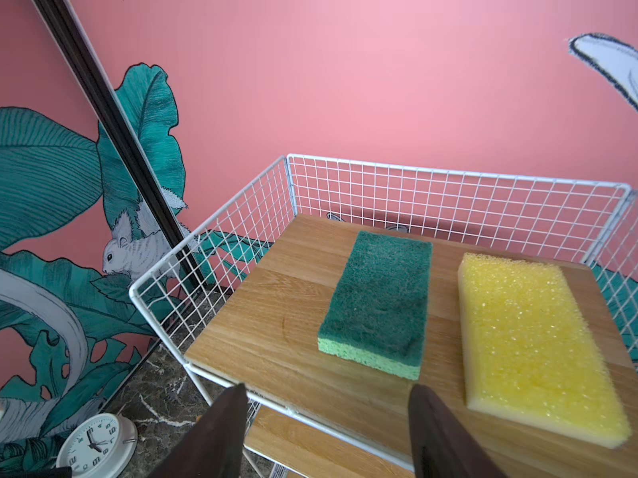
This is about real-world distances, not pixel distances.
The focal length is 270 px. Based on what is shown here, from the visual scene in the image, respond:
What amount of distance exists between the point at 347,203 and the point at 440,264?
1.024 feet

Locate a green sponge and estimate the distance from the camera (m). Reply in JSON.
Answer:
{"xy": [381, 301], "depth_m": 0.196}

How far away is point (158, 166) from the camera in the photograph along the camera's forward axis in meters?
0.65

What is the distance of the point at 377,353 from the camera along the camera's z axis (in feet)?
0.56

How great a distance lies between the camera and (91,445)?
503mm

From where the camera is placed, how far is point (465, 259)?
0.727 feet

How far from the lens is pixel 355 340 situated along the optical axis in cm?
17.4

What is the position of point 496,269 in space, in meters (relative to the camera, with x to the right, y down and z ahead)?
(0.140, 0.023, 0.207)

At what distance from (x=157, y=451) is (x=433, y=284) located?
619 millimetres

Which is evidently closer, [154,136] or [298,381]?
[298,381]

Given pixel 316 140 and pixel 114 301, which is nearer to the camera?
pixel 316 140

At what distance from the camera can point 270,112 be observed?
0.49 metres

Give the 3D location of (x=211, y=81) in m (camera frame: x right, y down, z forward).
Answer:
(-0.192, -0.263, 0.490)

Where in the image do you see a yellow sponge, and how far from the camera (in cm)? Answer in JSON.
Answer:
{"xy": [526, 347], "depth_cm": 15.8}

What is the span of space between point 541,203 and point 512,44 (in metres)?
0.22

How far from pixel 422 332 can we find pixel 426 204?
0.35 m

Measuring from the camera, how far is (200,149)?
23.01 inches

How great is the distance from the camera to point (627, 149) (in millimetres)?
347

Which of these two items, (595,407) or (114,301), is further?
(114,301)
